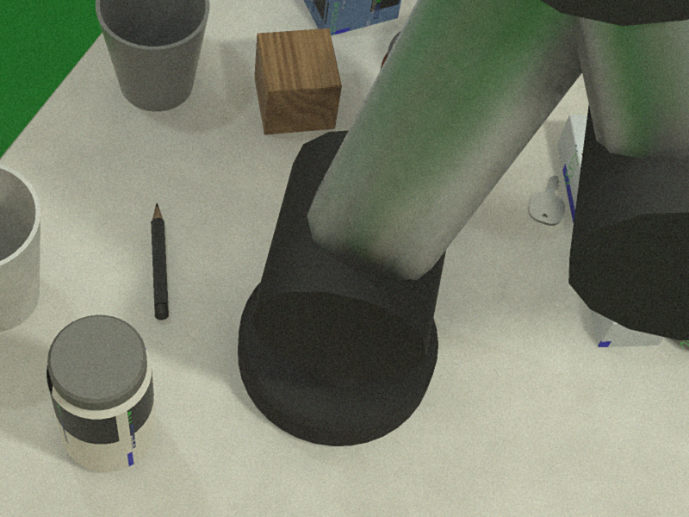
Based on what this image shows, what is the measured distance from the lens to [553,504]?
848 millimetres

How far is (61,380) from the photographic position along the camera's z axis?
2.402 feet

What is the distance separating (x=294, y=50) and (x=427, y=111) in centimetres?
39.6

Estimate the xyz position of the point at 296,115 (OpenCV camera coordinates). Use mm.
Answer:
(-37, -111, 960)

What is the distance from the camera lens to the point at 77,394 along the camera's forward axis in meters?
0.73

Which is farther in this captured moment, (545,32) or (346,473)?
(346,473)

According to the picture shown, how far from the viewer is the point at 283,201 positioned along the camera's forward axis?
30.40 inches

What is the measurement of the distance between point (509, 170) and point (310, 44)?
0.18 meters

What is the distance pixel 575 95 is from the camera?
1.03 m

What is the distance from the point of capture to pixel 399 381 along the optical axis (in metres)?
0.84

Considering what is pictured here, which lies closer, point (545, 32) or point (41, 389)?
point (545, 32)

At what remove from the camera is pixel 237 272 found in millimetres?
913

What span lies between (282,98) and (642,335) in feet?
1.04

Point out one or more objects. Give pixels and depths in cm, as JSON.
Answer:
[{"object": "cup", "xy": [154, 66], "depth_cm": 91.5}, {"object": "jar", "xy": [102, 392], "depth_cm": 73.1}]

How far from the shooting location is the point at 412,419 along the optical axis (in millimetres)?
869

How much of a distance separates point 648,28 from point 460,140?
0.414 ft

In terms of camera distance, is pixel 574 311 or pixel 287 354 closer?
pixel 287 354

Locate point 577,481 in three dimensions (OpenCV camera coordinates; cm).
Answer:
(16.1, 15.4, 85.9)
